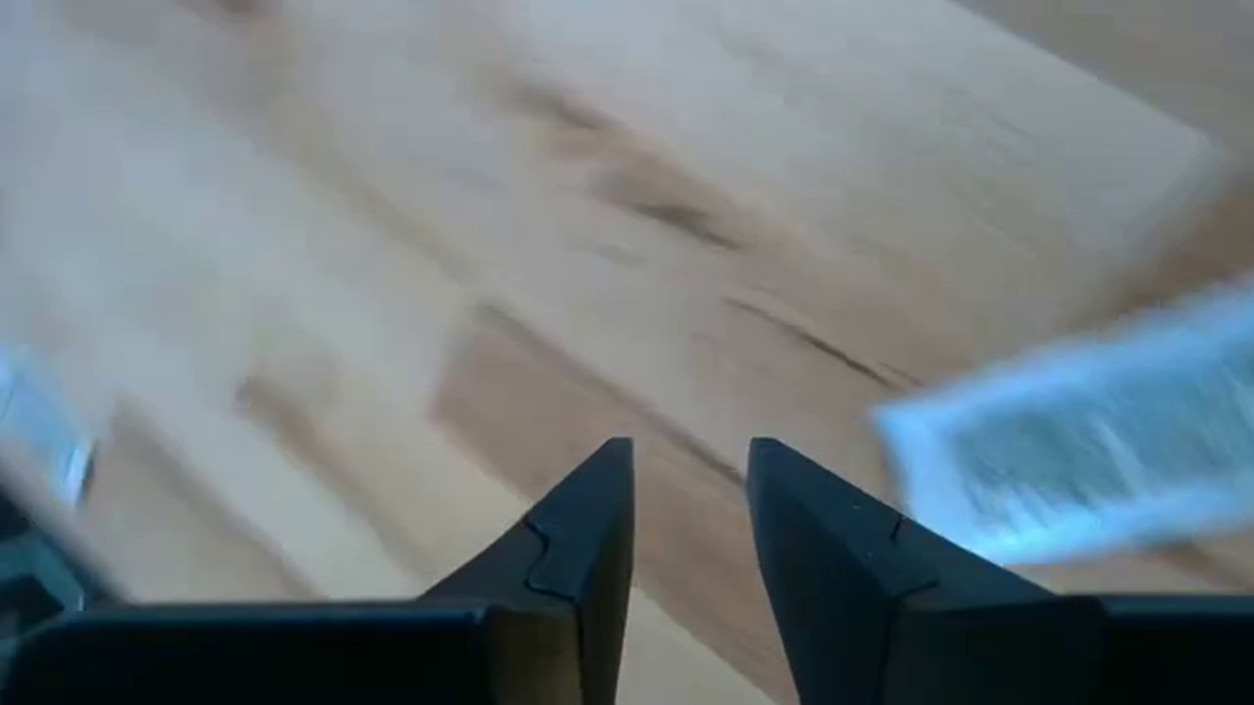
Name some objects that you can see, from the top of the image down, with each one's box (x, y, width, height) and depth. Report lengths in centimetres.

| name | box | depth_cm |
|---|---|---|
| white plastic packet | [874, 286, 380, 278] | 9.8 |
| light blue plastic packet | [0, 347, 94, 158] | 25.6 |

